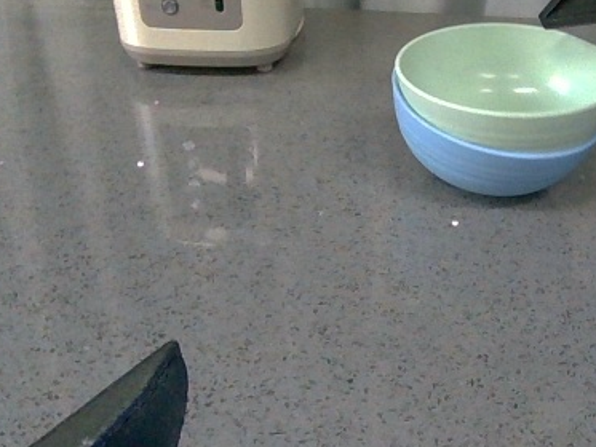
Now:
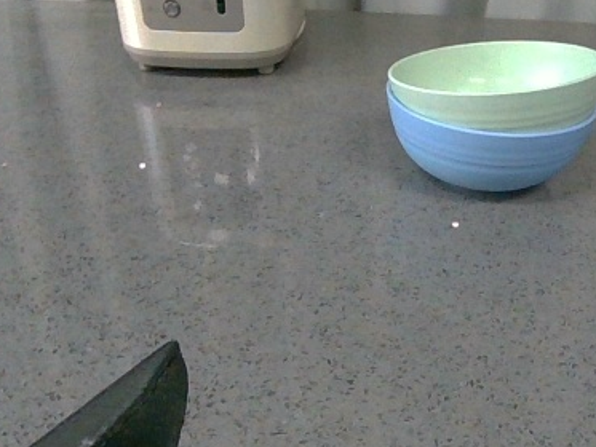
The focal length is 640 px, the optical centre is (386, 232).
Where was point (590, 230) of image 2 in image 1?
[590, 229]
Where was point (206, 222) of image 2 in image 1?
[205, 221]
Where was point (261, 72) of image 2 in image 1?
[259, 70]
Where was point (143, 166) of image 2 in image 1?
[140, 165]
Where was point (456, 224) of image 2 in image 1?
[455, 222]
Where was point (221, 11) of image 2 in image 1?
[219, 9]
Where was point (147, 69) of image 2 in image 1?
[145, 67]
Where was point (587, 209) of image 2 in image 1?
[586, 208]
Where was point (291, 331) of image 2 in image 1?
[290, 330]
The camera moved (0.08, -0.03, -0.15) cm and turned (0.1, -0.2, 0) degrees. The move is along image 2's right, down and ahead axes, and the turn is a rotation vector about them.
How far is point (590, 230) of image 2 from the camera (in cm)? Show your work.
Same point in image 1: (590, 229)
Lens distortion: small
Without the rotation = (590, 229) rotated by (-0.1, 0.2, 0) degrees = (592, 230)
Shift in x = 592 - 590 = 2 px, too small to triangulate
Estimated depth: about 38.1 cm
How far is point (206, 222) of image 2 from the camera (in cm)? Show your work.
Same point in image 1: (205, 221)
Lens distortion: small
Without the rotation = (205, 221) rotated by (-0.1, 0.2, 0) degrees = (207, 222)
Shift in x = 207 - 206 = 1 px, too small to triangulate
Estimated depth: about 37.1 cm
